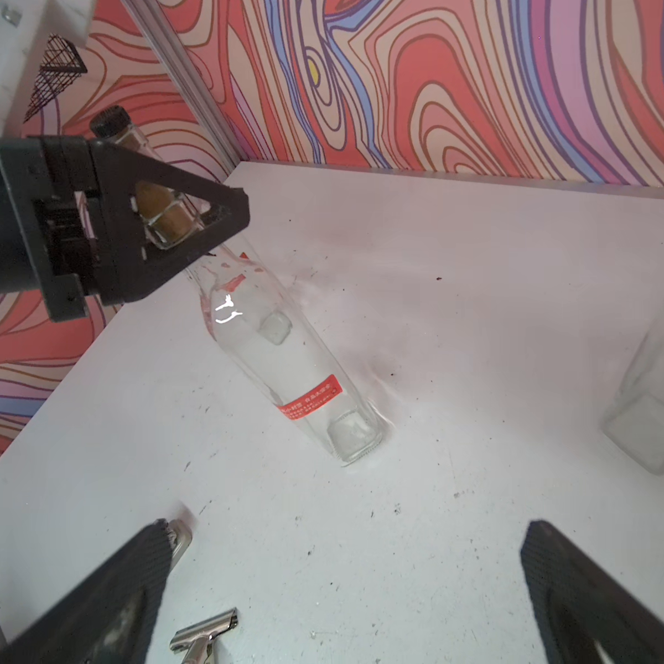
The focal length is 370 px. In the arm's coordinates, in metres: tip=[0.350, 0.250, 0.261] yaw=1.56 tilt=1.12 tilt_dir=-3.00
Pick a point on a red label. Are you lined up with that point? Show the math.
Red label: at (298, 409)
Going straight down, the gripper lands at: (450, 598)
Gap right in the image ≈ -0.090 m
Gap up in the image ≈ 0.113 m
Image right, in the arm's axes = (cos(yaw), sin(yaw)) = (cos(1.56), sin(1.56)) = (0.011, 1.000)
Image up, in the arm's axes = (-sin(yaw), cos(yaw)) = (-1.000, 0.011)
Move = gap right × image right + gap up × image up = -0.090 × (0.011, 1.000) + 0.113 × (-1.000, 0.011) = (-0.114, -0.089) m
Target = tip + move = (0.350, 0.250) + (-0.114, -0.089) = (0.236, 0.161) m
Distance to move = √((-0.114)² + (-0.089)²) = 0.145 m
Lined up (within 0.02 m)? 0.145 ≥ 0.02, so no
